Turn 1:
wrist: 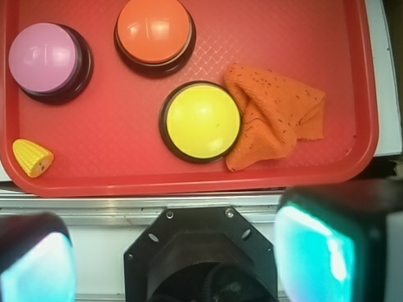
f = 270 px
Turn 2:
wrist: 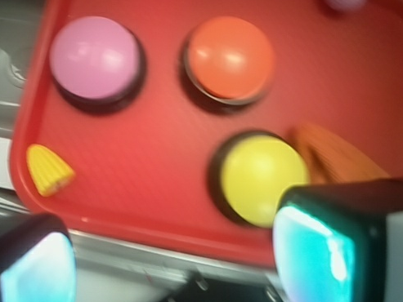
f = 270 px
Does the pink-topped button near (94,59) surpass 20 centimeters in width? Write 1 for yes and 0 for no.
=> 0
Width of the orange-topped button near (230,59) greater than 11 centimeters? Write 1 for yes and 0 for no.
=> 0
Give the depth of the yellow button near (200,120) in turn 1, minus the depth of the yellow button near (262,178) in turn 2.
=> 4.3 centimeters.
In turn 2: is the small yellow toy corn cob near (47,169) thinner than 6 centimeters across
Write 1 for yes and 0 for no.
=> 1
